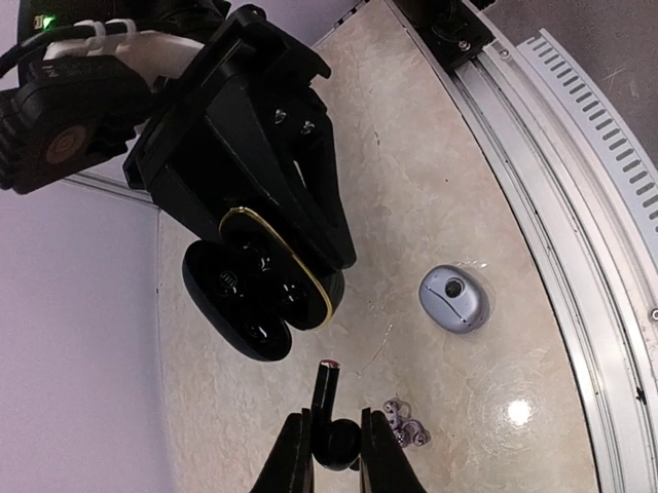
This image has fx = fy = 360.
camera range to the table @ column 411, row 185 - 0.358 metres
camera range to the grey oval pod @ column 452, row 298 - 0.278 metres
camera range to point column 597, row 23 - 0.234 metres
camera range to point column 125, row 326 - 0.696 metres
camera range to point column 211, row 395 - 0.530 metres
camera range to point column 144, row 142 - 0.146 metres
